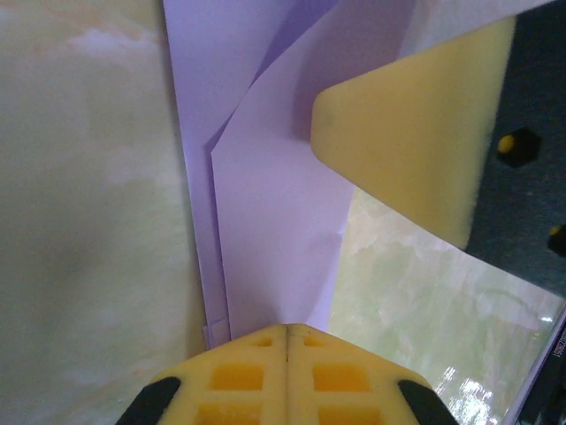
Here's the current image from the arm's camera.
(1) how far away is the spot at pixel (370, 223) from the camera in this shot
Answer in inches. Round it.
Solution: Roughly 5 in.
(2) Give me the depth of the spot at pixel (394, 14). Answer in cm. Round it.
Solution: It's 11 cm away.
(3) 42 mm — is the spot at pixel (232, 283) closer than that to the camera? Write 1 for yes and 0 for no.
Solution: 0
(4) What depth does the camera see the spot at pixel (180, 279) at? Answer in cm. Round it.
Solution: Close to 7 cm.
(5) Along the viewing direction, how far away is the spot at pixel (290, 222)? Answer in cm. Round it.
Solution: Roughly 9 cm.
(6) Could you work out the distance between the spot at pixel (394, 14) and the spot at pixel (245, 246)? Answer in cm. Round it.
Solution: Estimated: 9 cm.
